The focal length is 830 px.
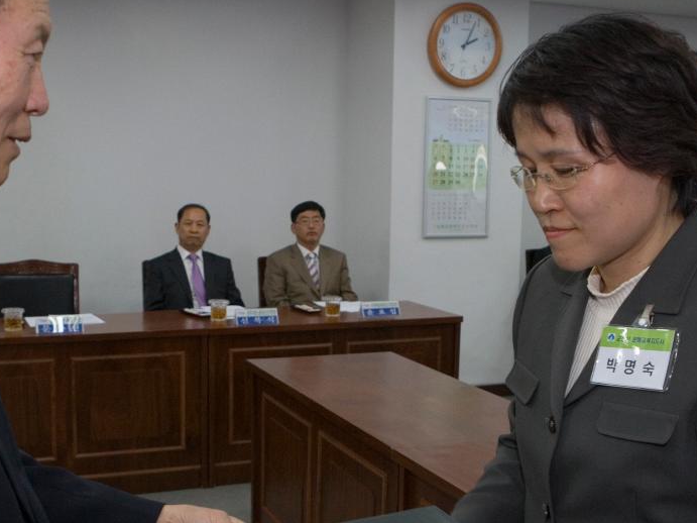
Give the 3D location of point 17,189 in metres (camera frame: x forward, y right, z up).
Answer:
(5.73, -2.36, 0.52)

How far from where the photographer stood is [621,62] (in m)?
1.16

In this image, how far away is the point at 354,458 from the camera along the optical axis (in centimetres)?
270

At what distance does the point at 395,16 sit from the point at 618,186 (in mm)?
5153

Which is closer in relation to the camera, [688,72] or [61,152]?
[688,72]

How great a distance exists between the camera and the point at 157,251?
6231 mm

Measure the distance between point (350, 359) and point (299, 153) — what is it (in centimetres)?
337

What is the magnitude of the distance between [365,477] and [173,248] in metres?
3.53

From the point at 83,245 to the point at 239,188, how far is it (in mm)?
1287

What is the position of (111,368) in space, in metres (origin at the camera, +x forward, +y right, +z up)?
(4.14, -1.21, -0.54)

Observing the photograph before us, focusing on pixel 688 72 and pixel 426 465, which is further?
pixel 426 465

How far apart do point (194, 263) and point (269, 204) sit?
137cm

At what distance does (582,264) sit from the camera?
1.26 meters

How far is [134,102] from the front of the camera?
606 cm

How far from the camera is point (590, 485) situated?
1193 mm

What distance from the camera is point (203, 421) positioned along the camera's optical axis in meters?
4.37

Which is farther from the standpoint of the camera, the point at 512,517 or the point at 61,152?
the point at 61,152

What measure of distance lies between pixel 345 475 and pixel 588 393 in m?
1.68

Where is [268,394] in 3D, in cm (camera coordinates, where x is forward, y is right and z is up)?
(346, -34, -55)

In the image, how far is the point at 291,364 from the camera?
349 cm

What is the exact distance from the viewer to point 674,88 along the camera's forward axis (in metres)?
1.16

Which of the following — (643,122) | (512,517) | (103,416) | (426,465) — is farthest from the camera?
(103,416)

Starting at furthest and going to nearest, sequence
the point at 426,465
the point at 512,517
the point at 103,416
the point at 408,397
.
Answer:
the point at 103,416, the point at 408,397, the point at 426,465, the point at 512,517
